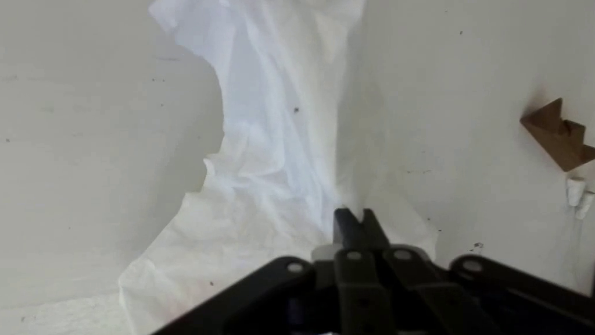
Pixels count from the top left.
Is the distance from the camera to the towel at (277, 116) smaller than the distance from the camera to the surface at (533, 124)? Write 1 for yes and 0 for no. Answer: 1
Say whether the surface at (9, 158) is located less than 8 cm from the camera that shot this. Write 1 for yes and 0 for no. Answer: 0
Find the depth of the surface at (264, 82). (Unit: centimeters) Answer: About 18.6 cm.
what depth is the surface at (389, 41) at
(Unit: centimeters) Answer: About 26.8 cm.
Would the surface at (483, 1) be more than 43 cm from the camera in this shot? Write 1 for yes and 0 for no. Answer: 0
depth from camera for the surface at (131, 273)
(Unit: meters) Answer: About 0.225 m.
